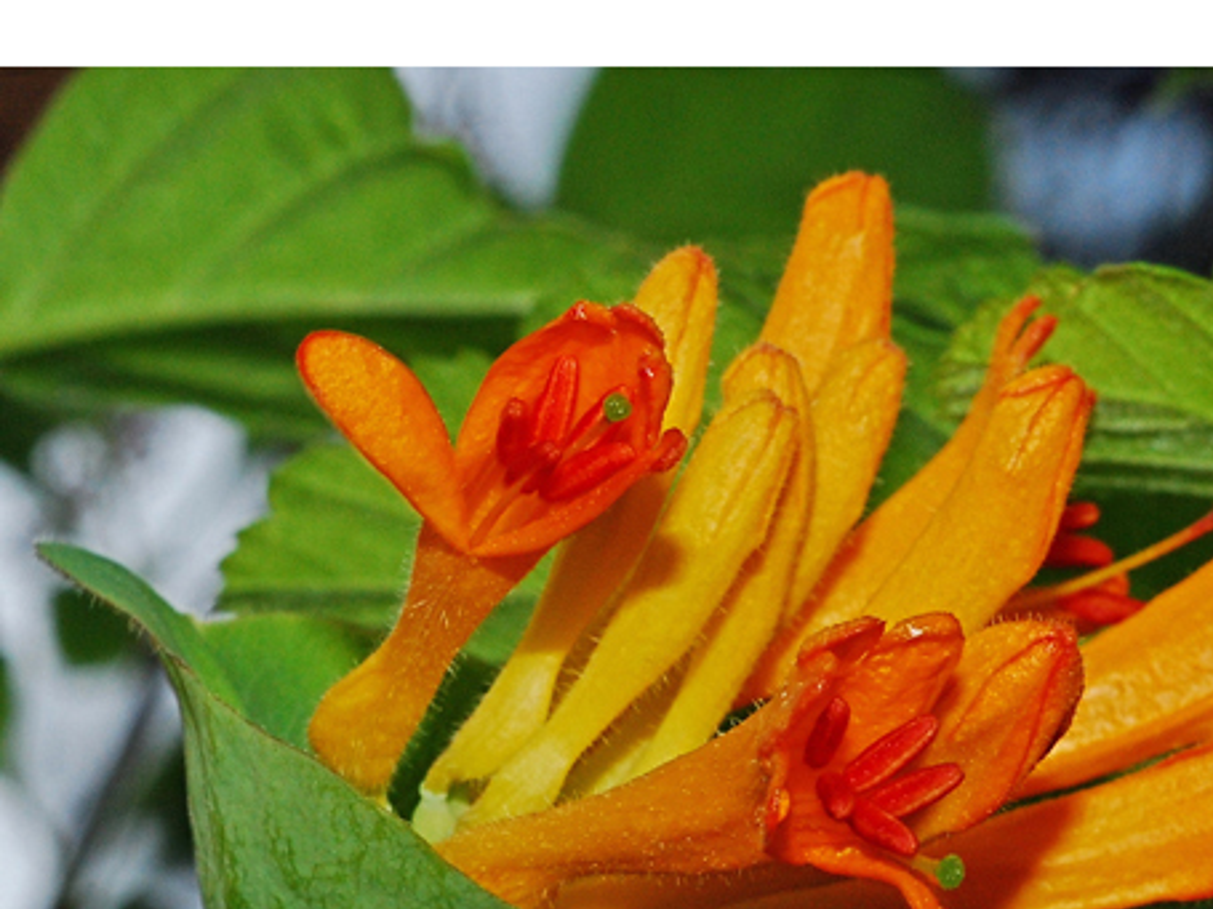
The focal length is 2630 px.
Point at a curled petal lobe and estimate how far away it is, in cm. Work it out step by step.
Pixel: (387, 425)
Edge pixels: (318, 334), (467, 547)
Size in the image = √((467 - 318)² + (547 - 334)²) = 260 px
Physical size ≈ 1.2 cm
Distance = focal length × physical size / size in the image = 2630 × 1.2 / 260 = 12.1 cm
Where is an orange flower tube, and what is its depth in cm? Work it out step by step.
Pixel: (483, 494)
Edge pixels: (318, 750), (601, 307)
Size in the image = √((601 - 318)² + (750 - 307)²) = 526 px
Physical size ≈ 2.6 cm
Distance = focal length × physical size / size in the image = 2630 × 2.6 / 526 = 13.0 cm
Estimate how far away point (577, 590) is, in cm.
14.1
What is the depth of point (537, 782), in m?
0.139
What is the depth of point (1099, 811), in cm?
13.7
